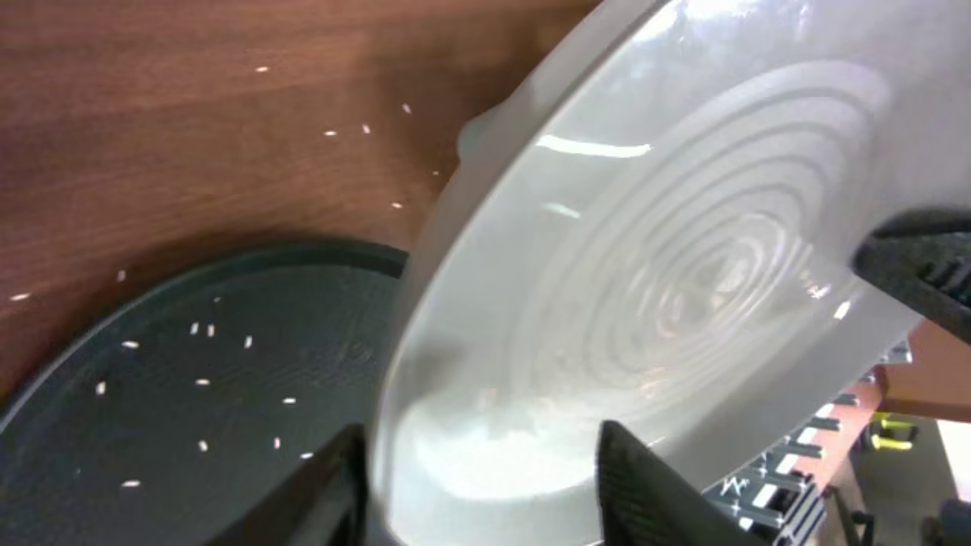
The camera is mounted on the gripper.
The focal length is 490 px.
(1) State whether the white round plate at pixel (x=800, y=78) appears left or right of the gripper. Use a full sentence.
Solution: The white round plate lies to the gripper's right.
(2) how much up/down does the arm need to go, in the gripper's own frame, to face the white round plate straight on
Use a full sentence.
Solution: The up/down offset of the white round plate from the tool axis, in the end effector's frame, is 0.063 m up.
(3) Given the gripper's current pointing direction, how far ahead of the fingertips is the white round plate? Use a full sentence.
Solution: In the pointing direction, the distance still to close between the jaws and the white round plate is 0.050 m.
